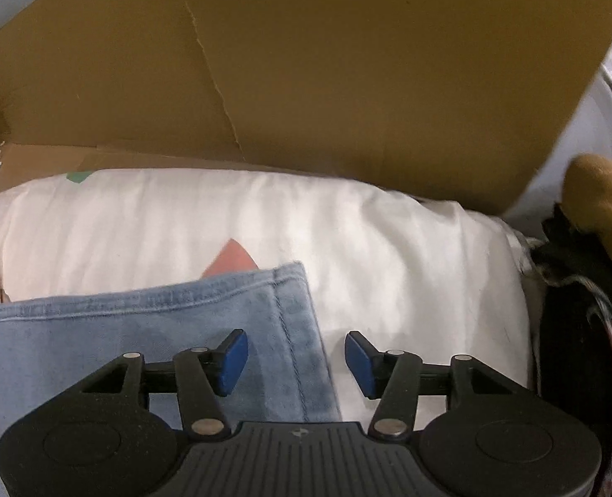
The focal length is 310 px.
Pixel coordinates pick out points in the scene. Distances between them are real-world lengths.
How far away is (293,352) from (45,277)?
20.5cm

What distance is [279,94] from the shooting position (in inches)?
7.59

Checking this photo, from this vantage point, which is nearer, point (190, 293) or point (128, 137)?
point (190, 293)

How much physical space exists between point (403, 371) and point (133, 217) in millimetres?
216

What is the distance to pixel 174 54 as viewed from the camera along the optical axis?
0.624 feet

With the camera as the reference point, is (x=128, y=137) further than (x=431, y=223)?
Yes

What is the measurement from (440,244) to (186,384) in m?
0.151

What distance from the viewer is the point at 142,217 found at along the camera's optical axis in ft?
0.696

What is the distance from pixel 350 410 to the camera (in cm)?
13.4

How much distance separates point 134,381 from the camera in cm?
7.0

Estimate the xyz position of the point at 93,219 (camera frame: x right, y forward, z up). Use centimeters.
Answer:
(-17.6, 21.5, 2.6)

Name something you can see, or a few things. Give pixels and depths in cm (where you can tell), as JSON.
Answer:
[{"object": "cardboard wall", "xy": [347, 85], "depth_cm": 17.1}, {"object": "brown garment", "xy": [605, 198]}, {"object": "sheet", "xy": [263, 214], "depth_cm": 20.4}]

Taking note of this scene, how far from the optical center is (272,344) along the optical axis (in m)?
0.157

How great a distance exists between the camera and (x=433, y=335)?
14.7cm

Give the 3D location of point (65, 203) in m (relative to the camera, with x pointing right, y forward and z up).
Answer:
(-0.230, 0.229, 0.047)

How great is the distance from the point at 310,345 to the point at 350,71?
15.7 cm

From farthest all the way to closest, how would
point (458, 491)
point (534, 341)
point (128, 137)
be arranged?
point (128, 137) > point (534, 341) > point (458, 491)

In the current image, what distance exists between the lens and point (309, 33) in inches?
5.73
